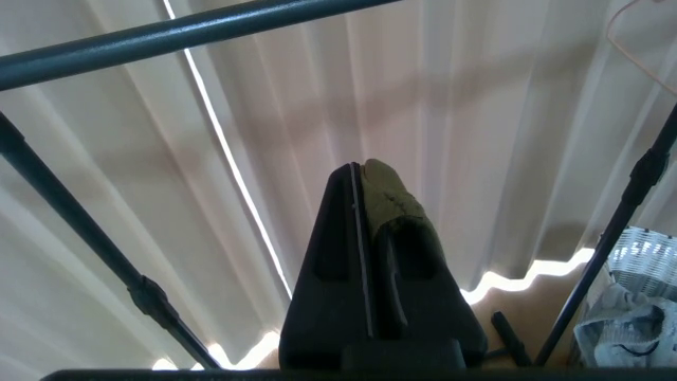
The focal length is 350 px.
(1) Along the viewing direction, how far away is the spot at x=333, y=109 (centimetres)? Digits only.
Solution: 62.3
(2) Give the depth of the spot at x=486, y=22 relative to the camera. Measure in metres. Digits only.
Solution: 0.597
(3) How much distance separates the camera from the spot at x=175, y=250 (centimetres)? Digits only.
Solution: 77.1
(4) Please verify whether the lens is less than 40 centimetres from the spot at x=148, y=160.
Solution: Nope.
